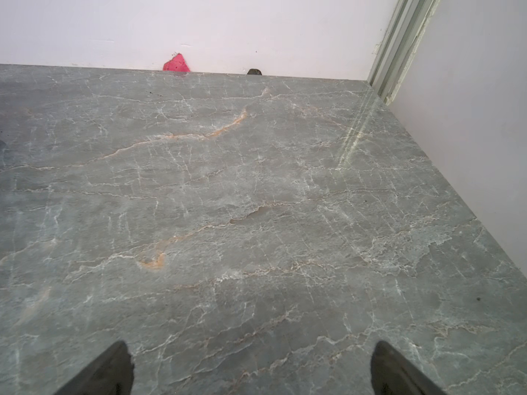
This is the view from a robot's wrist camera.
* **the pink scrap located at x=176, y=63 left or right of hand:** left
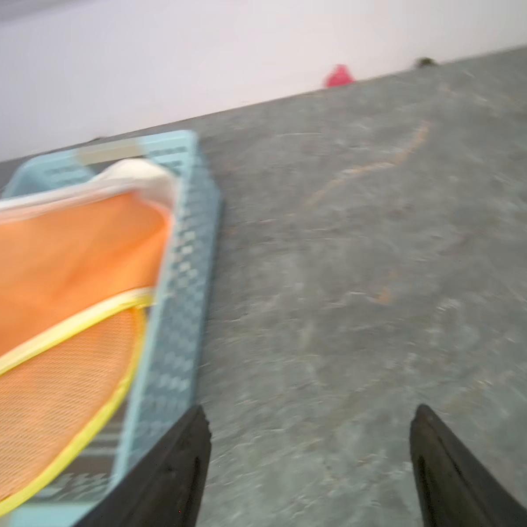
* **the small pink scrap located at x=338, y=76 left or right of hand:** right
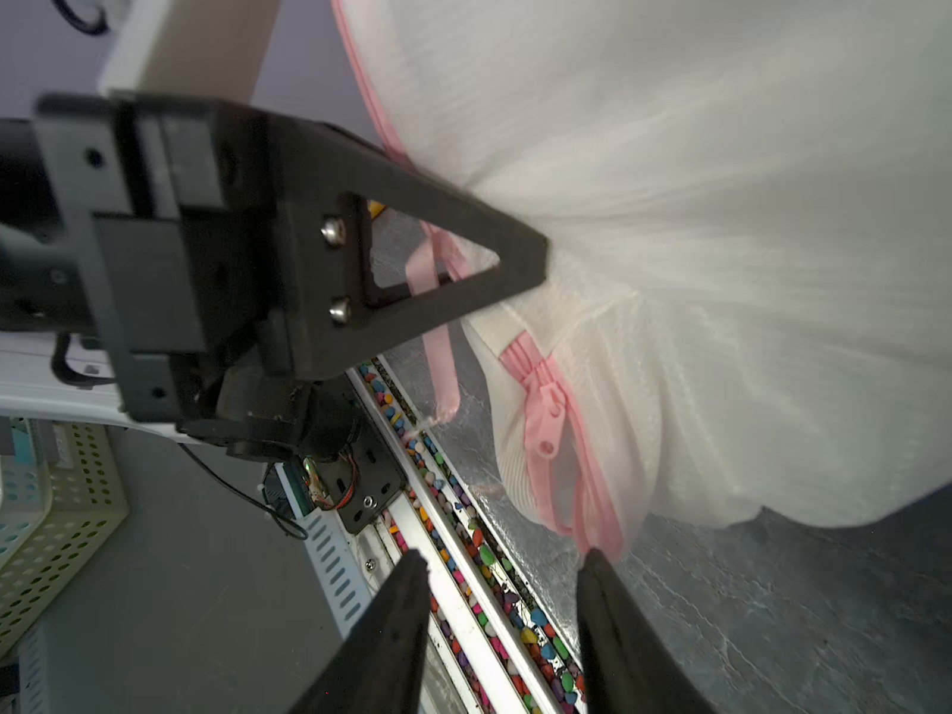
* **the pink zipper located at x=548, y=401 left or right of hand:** right
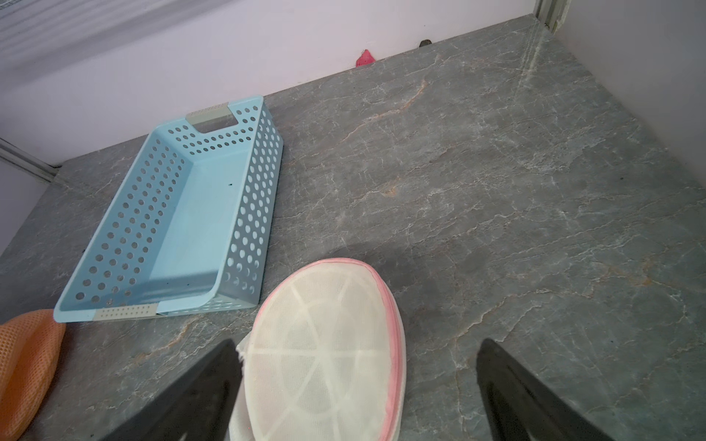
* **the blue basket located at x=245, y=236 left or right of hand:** left
